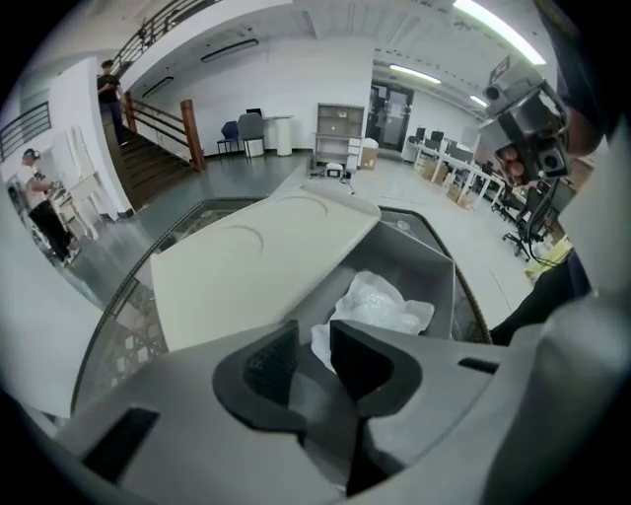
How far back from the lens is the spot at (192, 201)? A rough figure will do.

1.2 m

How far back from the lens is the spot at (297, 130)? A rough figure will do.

2.5 m

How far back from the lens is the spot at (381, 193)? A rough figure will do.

2.0 m

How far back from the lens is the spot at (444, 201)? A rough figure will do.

2.1 m

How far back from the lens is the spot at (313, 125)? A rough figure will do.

2.4 m

